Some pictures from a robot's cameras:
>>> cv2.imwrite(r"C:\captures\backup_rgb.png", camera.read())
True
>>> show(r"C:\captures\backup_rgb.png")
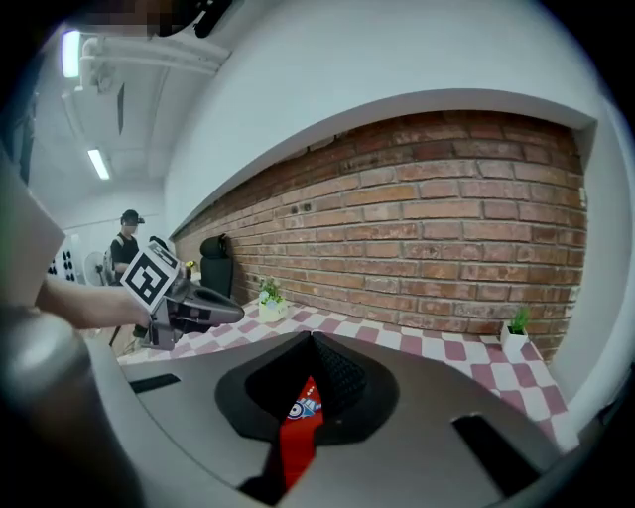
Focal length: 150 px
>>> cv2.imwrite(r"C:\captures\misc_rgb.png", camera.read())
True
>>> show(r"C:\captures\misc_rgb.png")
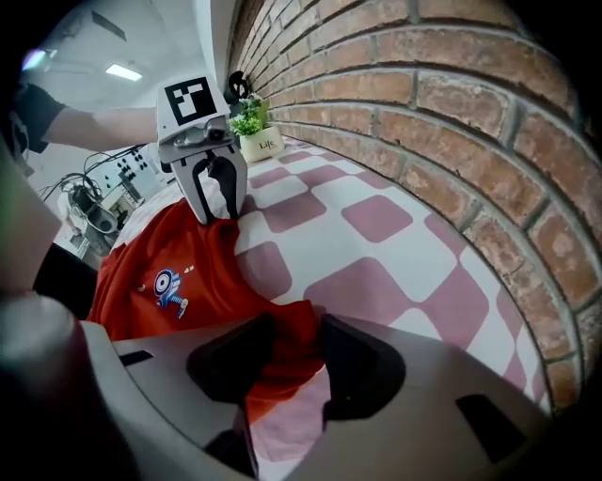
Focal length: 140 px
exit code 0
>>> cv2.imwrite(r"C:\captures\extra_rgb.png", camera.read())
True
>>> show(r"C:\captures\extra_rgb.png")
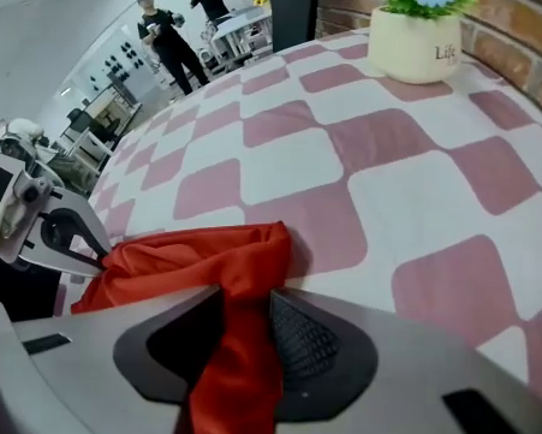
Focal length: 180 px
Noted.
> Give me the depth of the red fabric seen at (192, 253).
0.135 m
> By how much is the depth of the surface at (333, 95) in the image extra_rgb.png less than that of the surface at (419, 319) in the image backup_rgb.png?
0.239 m
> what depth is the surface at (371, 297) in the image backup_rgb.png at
0.505 m
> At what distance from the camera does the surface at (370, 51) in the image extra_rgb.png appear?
0.168 m
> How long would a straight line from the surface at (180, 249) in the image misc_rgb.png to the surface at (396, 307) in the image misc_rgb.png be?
0.287 m
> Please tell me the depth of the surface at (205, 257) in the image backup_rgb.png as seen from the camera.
1.060 m
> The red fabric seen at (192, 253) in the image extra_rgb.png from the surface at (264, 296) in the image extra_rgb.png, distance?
0.066 m
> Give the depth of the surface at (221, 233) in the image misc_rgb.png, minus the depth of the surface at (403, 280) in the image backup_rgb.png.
-0.265 m
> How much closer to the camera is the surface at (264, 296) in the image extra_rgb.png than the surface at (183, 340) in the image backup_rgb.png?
0.313 m
